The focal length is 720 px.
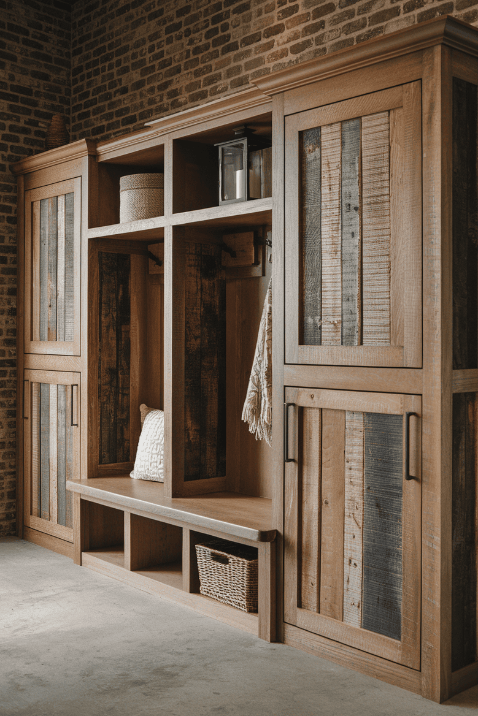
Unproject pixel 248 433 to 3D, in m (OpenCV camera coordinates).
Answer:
(0.05, 0.42, 3.96)

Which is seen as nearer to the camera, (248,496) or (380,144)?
(380,144)

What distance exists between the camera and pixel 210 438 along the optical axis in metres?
3.97

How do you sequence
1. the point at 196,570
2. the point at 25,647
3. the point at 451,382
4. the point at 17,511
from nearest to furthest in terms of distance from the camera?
the point at 451,382, the point at 25,647, the point at 196,570, the point at 17,511

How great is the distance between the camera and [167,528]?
408 cm

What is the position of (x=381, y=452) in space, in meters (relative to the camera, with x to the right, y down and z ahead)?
(0.54, 0.36, 2.73)

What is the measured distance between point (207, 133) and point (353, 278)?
1322mm

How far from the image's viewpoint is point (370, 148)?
108 inches

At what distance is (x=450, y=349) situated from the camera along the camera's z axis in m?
2.56

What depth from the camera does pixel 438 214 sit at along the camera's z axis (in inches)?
98.8

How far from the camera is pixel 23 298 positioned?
4.92 meters

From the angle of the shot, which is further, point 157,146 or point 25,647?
point 157,146

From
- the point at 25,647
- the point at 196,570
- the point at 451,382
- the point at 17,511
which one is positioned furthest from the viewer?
the point at 17,511

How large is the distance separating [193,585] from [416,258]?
197 centimetres

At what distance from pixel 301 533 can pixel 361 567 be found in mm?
328

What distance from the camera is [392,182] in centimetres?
267

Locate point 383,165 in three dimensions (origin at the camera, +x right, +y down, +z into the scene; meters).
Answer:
(0.54, -0.72, 2.71)

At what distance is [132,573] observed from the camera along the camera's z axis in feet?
12.8

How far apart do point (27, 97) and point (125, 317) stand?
6.35 ft

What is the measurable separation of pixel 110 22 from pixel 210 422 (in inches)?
120

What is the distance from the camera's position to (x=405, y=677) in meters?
2.63

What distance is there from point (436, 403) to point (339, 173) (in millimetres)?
1001
